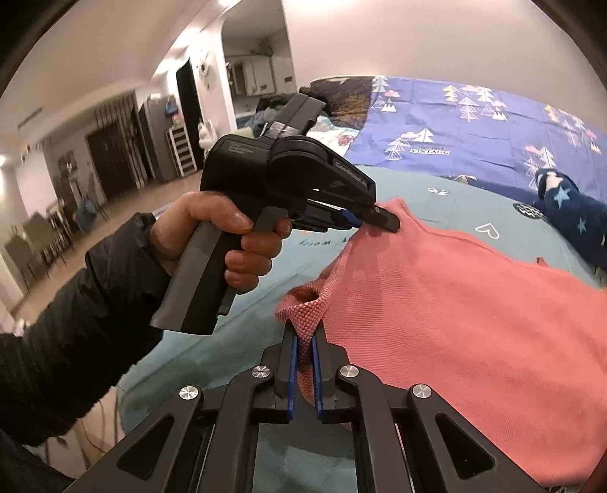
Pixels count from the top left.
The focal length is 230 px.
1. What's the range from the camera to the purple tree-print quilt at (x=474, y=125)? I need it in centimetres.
69.0
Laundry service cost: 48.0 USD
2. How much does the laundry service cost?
The laundry service costs 48.0 USD.
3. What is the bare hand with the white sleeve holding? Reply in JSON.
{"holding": "black hand-held gripper", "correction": "the sleeve is black, not white"}
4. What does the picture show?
A person's hand uses a black hand-held gripper on a coral pink cloth lying on a bed, while another gripper's jaws hold the cloth in the foreground.
